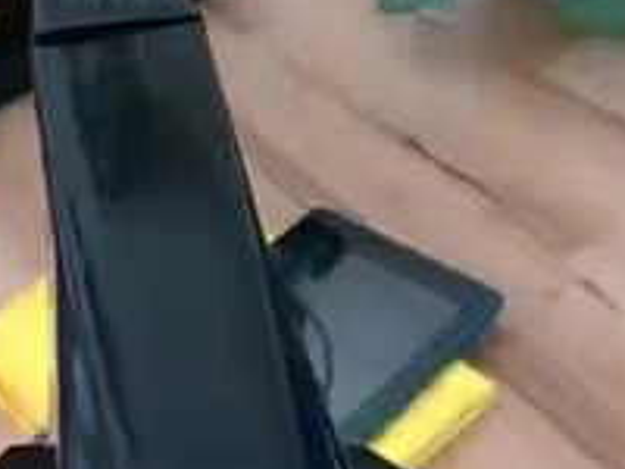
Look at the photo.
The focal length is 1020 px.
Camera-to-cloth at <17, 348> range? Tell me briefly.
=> 46.9 cm.
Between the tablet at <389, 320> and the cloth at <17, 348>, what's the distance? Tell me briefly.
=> Approximately 17.4 cm.
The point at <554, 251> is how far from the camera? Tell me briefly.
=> Close to 48.6 cm.
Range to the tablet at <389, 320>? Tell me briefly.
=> I'd estimate 45.2 cm.
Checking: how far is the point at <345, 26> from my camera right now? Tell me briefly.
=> It's 64.9 cm away.
